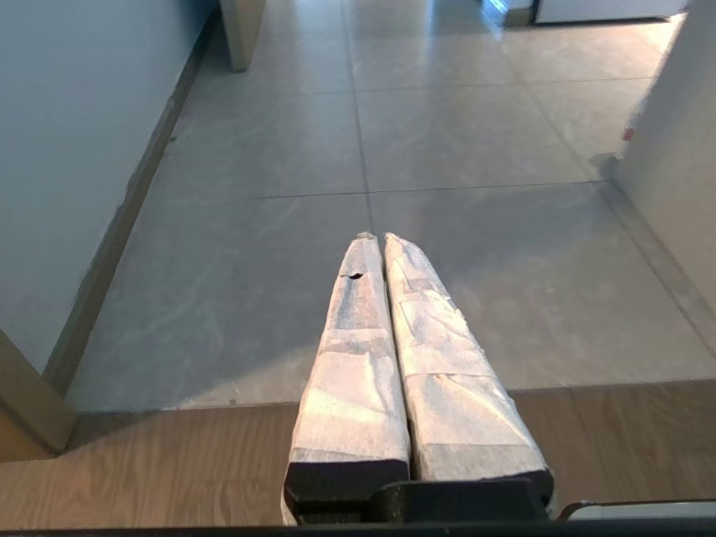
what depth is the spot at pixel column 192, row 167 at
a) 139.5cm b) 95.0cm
a
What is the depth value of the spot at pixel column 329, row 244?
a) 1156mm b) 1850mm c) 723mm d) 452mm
a
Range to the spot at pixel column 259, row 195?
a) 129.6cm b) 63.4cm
a
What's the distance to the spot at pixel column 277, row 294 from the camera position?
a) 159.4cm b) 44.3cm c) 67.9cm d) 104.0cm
d
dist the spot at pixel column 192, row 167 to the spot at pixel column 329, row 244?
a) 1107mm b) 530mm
b
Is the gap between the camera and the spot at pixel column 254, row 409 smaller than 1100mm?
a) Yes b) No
a
